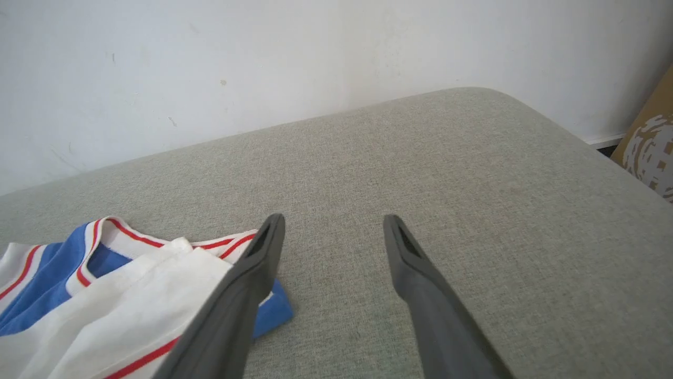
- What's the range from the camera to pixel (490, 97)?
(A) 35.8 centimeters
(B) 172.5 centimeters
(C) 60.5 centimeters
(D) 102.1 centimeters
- A
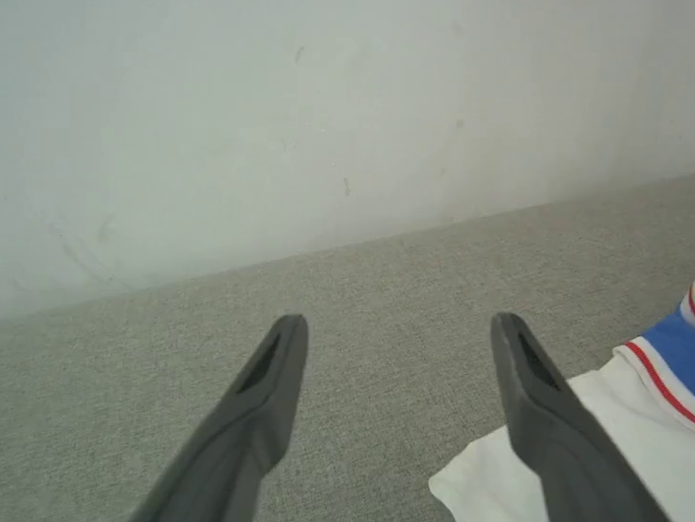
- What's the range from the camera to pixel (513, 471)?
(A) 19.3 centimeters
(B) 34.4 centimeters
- A
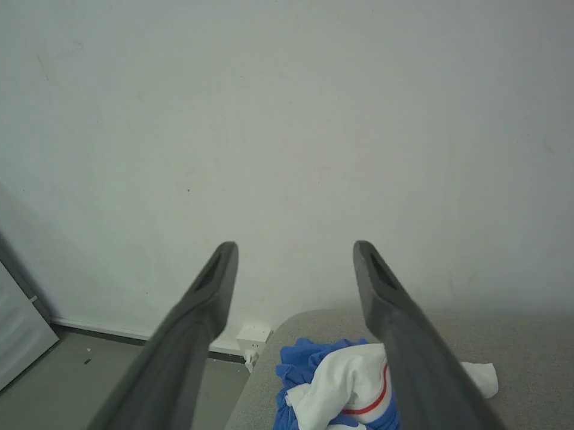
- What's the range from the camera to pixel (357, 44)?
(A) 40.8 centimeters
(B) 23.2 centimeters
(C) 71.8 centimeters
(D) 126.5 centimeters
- A
